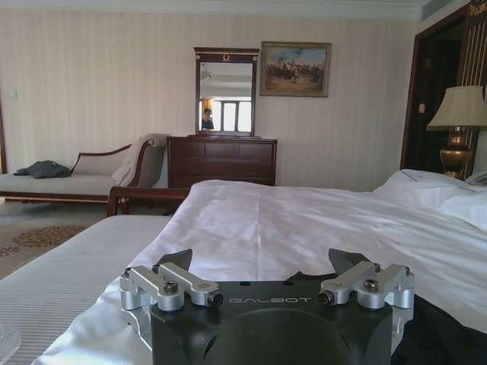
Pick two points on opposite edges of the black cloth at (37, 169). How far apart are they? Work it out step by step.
True size ≈ 55.0 cm
Endpoints: (17, 170), (67, 168)
Size in pixels = √((67 − 17)² + (170 − 168)²) = 50 px
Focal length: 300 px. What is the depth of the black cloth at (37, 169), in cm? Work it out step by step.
Depth = focal length × true size / size in pixels = 300 × 55.0 / 50 = 330.0 cm
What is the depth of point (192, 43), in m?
3.38
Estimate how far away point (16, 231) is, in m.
2.58
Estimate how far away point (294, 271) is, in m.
0.62
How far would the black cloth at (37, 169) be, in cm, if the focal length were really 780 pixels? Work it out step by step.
Depth = focal length × true size / size in pixels = 780 × 55.0 / 50 = 858.0 cm
